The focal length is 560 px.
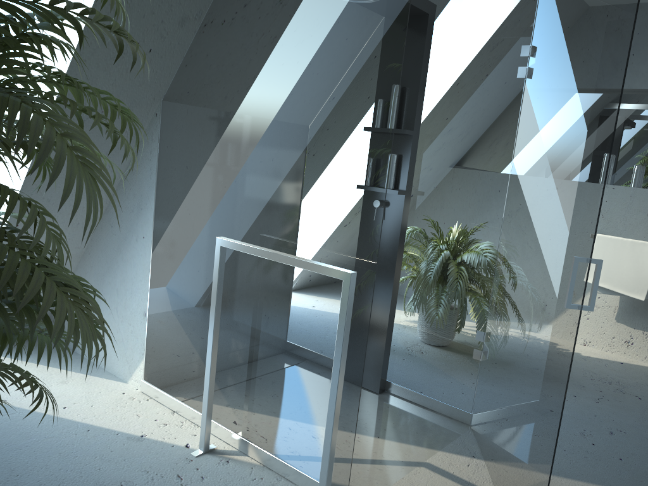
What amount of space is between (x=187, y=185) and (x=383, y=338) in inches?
50.4

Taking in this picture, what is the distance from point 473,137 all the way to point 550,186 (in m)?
0.73

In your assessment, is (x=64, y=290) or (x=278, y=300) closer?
(x=64, y=290)

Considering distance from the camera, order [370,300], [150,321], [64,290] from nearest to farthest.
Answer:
1. [64,290]
2. [370,300]
3. [150,321]

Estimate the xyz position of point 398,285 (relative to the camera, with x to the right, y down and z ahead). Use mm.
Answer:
(386, 222, 2915)

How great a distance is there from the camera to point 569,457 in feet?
8.23

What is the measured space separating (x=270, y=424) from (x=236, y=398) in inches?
7.7

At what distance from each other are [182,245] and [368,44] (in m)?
1.18

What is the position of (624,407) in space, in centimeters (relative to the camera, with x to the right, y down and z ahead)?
(169, 92, 316)

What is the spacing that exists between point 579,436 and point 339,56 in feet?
7.05

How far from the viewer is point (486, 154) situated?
2593 mm

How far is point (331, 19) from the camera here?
1865 mm

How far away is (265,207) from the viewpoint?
6.89 ft

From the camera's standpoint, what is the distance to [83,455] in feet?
6.91

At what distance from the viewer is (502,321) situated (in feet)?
7.76

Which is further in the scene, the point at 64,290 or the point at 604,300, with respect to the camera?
the point at 604,300

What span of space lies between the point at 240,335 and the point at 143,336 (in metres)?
0.67

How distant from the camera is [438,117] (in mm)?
2737

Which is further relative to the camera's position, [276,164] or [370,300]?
[276,164]

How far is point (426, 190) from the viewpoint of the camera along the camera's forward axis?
110 inches

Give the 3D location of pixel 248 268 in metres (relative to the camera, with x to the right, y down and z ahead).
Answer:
(-0.29, 0.10, 2.18)

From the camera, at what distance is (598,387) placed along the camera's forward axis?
3419 mm

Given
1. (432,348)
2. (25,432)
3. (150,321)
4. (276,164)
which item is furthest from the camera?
(432,348)
